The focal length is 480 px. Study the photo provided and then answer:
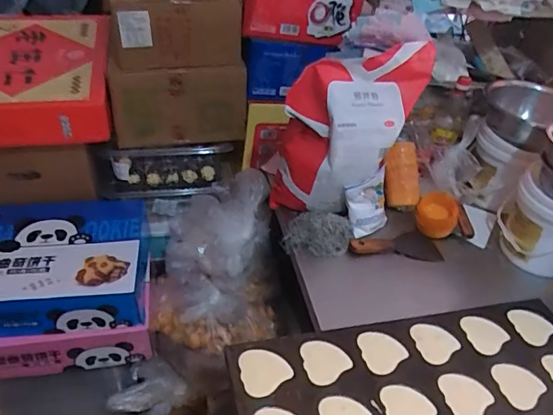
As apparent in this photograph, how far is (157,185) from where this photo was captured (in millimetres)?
1211

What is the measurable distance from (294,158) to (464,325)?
1.446 feet

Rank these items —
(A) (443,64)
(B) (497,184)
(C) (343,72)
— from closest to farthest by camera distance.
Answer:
(C) (343,72)
(B) (497,184)
(A) (443,64)

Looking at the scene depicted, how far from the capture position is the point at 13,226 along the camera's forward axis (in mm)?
1076

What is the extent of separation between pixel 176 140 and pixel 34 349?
54.3 cm

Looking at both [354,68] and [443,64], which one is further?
[443,64]

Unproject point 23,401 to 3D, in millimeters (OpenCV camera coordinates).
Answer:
(-717, 550, 1370)

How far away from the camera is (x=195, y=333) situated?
1.181 metres

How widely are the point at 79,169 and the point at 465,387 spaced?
34.92 inches

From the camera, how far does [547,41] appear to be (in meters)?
1.406

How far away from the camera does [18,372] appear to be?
3.432 ft

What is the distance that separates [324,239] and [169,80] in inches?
18.38

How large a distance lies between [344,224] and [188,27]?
0.515 meters

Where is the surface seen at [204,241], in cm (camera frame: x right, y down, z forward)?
(-16.7, 7.9, 112.4)

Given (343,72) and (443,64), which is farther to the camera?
(443,64)

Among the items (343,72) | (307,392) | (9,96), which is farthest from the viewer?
(9,96)

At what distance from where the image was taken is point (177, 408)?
1245 mm

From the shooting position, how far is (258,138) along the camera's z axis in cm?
119.4

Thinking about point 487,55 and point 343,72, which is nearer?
point 343,72

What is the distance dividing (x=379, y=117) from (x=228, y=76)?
1.112 ft

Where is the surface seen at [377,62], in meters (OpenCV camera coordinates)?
(0.182, -0.262, 0.873)

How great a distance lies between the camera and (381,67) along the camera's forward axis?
885 mm

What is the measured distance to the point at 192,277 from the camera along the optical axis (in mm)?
1182
